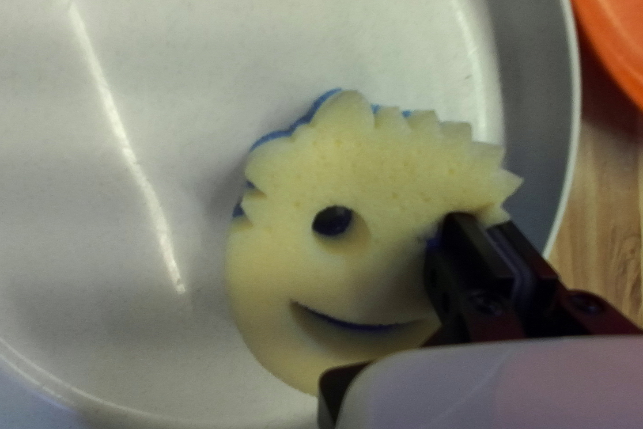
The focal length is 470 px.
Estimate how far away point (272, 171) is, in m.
0.142
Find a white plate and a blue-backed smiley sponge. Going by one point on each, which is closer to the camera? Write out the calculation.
White plate: pixel (66, 116), depth ~ 16.5 cm
Blue-backed smiley sponge: pixel (361, 176), depth ~ 14.2 cm
Comparison: 14.2 < 16.5
Answer: blue-backed smiley sponge
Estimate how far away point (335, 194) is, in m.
0.144
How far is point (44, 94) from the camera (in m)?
0.162
